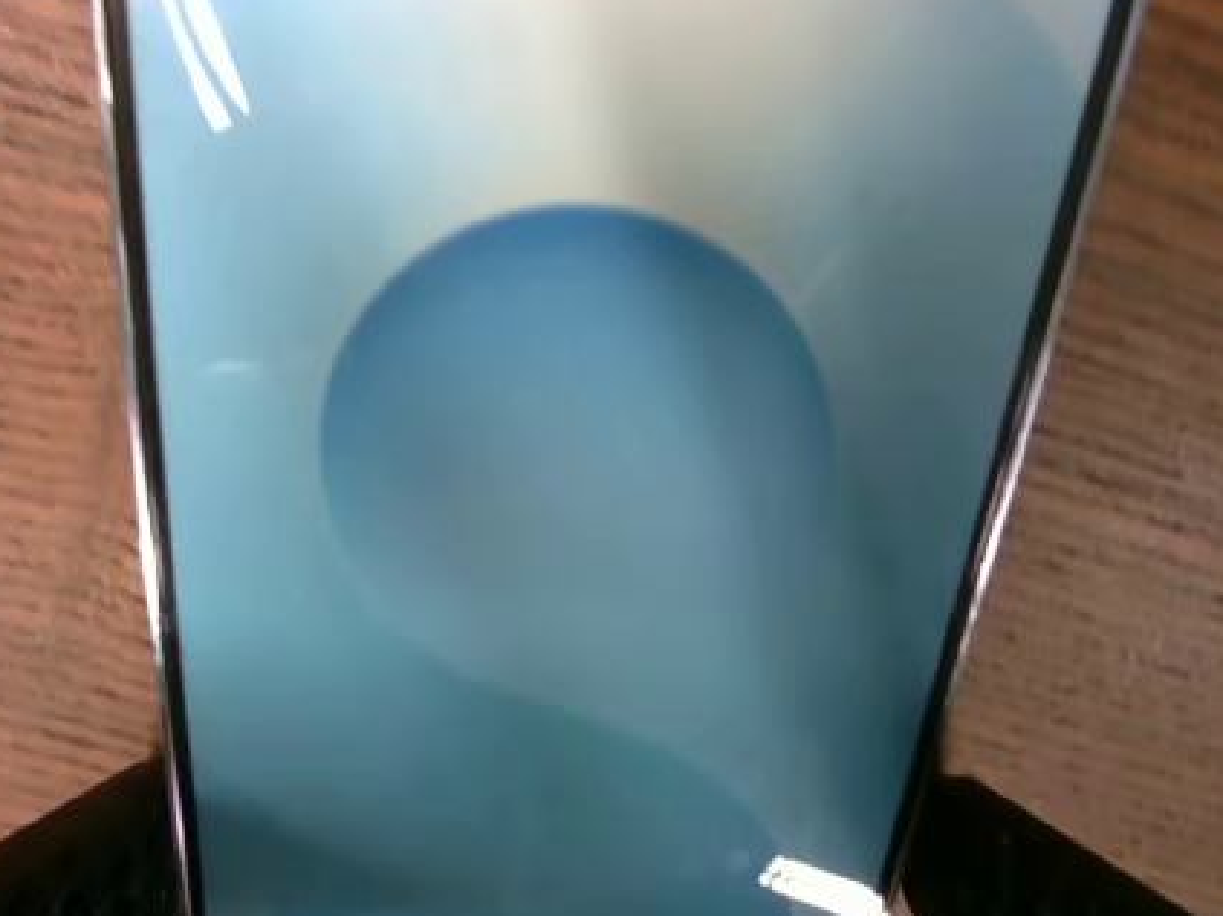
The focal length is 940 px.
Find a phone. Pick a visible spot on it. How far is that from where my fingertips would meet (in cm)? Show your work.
Where the fingertips would meet: pixel (556, 819), depth ≈ 9.5 cm
Phone: pixel (599, 235), depth ≈ 7.1 cm
Ahead = object depth − fingertip depth = 7.1 − 9.5 = -2.4 cm
Right of the fingertips ≈ 0.4 cm
Down from the fingertips ≈ -5.3 cm
Distance = √(ahead² + right² + down²) = √((-2.4)² + 0.4² + (-5.3)²) = 5.8 cm
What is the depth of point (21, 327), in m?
0.082
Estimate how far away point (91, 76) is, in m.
0.074
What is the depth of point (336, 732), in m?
0.087
